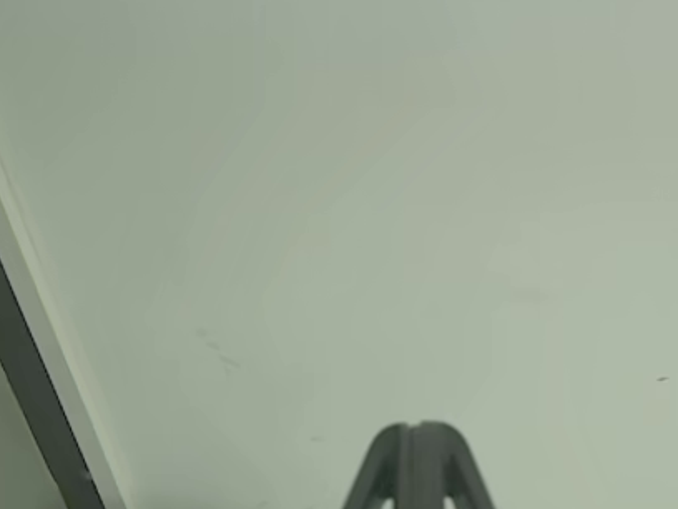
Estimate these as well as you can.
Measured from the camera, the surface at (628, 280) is 24.3 inches away.
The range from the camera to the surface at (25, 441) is 31.0 inches.
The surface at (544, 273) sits 24.7 inches from the camera.
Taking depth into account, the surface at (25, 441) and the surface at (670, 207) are 24.4 inches apart.
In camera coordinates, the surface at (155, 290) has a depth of 26.9 inches.
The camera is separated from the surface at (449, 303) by 25.5 inches.
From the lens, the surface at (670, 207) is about 23.4 inches away.
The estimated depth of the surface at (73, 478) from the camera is 30.0 inches.
